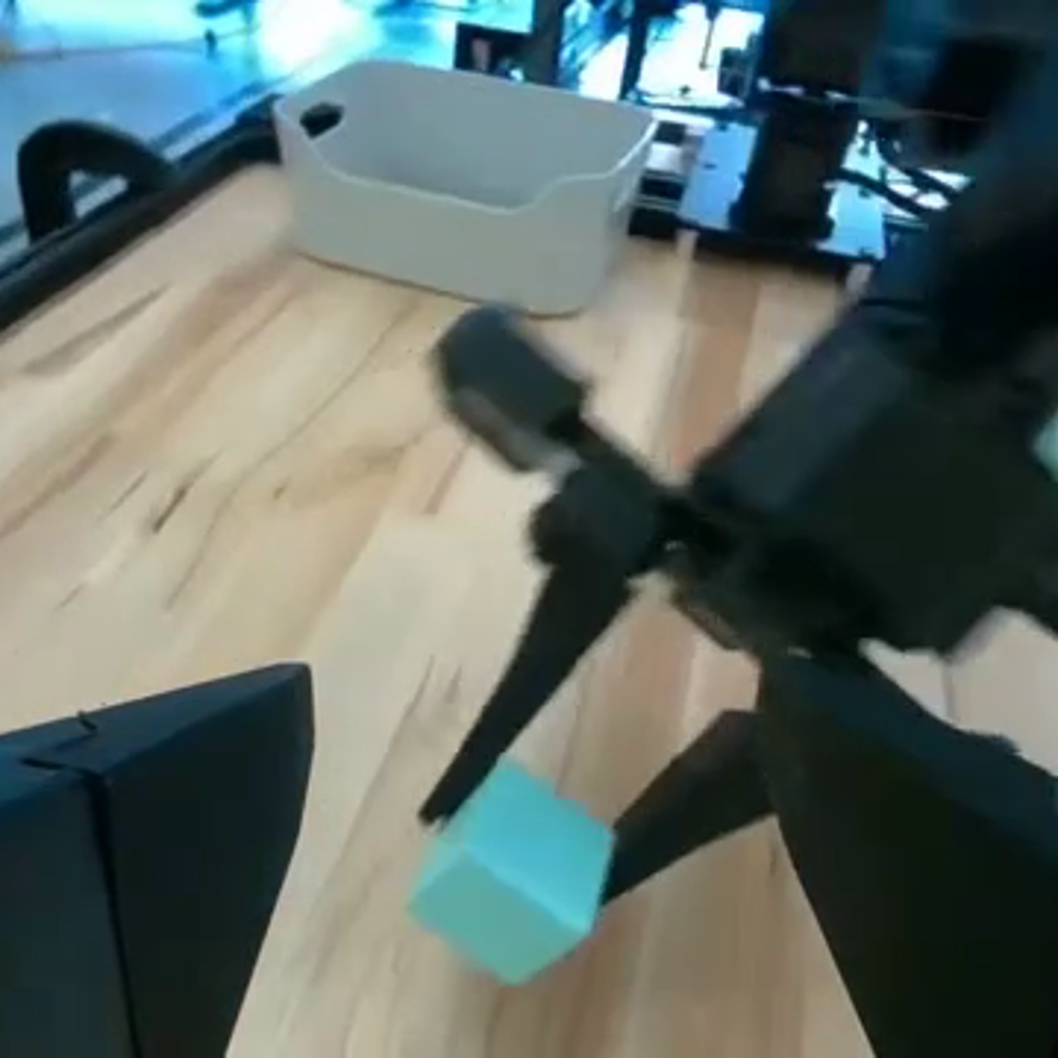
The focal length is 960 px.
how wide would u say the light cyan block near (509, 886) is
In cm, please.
3.7

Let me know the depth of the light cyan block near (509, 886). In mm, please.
203

